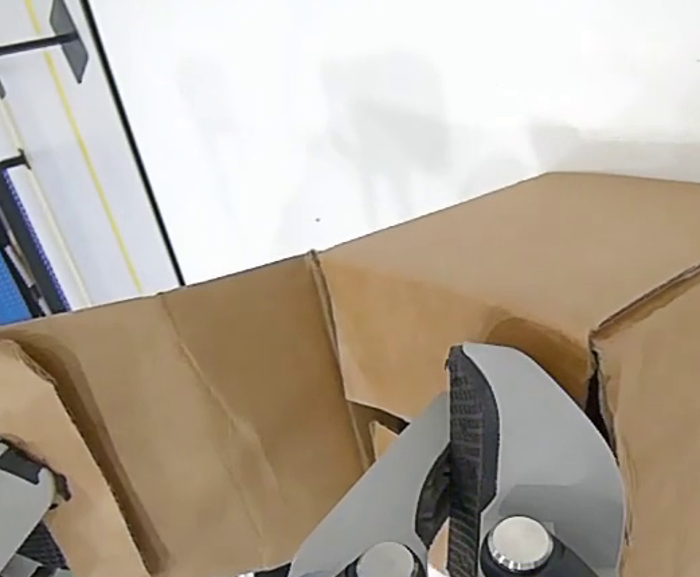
Point column 246, row 561 sits 18.2 cm from the camera.
Point column 175, row 452 sits 17.0 cm from the camera.
Point column 607, row 116 sits 16.7 cm from the camera.
Point column 104, row 385 sits 16.4 cm from the camera.
Point column 556, row 281 sits 11.1 cm from the camera.
